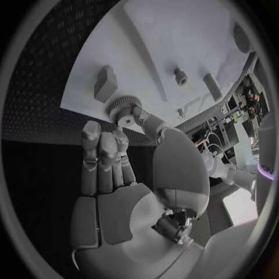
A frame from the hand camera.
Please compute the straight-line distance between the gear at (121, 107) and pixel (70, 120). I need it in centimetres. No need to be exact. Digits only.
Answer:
10
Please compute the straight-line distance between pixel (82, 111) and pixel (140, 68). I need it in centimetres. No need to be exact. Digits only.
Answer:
10
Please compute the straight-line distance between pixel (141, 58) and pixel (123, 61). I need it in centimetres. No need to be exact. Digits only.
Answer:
2
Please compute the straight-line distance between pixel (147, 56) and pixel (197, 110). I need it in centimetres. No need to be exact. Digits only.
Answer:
28
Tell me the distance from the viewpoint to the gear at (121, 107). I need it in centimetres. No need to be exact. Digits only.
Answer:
11
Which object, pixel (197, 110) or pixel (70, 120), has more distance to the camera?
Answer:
pixel (197, 110)
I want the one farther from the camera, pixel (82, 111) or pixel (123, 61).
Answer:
pixel (82, 111)
